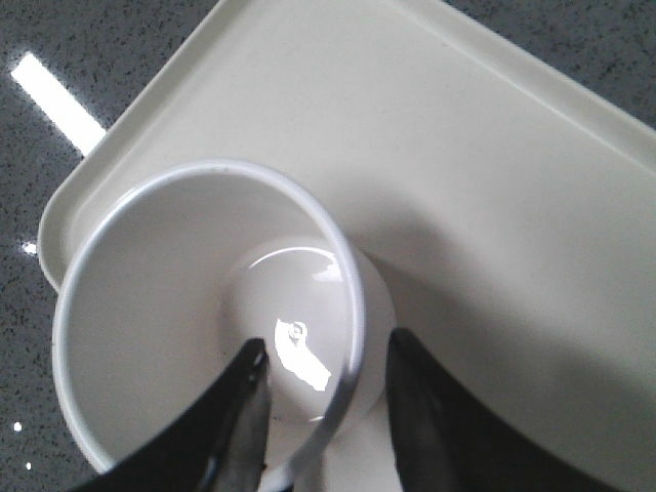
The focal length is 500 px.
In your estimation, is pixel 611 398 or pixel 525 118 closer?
pixel 611 398

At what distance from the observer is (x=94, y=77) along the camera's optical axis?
289 millimetres

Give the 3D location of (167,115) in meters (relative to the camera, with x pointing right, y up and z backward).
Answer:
(-0.082, 0.062, -0.266)

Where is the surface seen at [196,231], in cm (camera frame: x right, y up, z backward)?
(-4.4, 0.1, -17.1)

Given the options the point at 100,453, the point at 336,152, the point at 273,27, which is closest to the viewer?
the point at 100,453

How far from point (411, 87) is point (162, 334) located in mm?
149

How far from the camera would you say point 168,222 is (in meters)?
0.159

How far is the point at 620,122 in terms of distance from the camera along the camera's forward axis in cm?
19.3

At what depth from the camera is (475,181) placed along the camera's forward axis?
21.3cm

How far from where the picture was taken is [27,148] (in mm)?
293

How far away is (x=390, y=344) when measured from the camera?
0.354ft

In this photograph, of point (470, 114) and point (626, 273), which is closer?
point (626, 273)

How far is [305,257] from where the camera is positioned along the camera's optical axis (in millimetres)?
219

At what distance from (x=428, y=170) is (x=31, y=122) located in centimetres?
23.2

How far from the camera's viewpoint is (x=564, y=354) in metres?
0.189

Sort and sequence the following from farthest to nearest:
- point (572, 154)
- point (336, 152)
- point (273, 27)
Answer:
point (273, 27), point (336, 152), point (572, 154)

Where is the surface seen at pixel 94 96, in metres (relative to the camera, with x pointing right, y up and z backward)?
(-0.129, 0.077, -0.286)

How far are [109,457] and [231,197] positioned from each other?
78 millimetres

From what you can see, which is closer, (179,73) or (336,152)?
(336,152)

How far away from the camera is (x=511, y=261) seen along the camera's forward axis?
0.201 m

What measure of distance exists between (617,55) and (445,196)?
8.9cm

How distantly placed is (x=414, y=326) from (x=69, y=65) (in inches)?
9.74

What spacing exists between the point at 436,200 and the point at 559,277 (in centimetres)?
5.6
